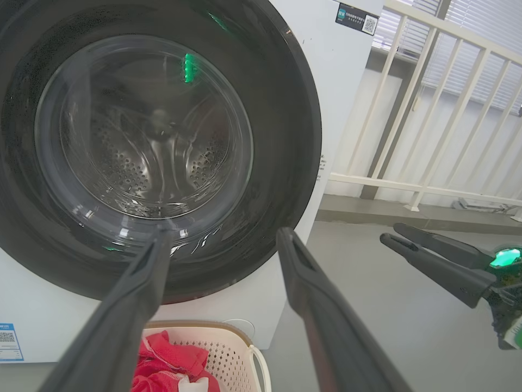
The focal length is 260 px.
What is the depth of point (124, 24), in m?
0.31
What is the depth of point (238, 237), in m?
0.46
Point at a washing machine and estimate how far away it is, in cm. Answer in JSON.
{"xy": [115, 97], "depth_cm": 37.2}
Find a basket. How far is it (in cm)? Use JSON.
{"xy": [218, 338], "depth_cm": 53.9}
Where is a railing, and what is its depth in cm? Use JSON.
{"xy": [504, 191], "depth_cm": 177.7}
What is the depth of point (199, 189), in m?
0.46
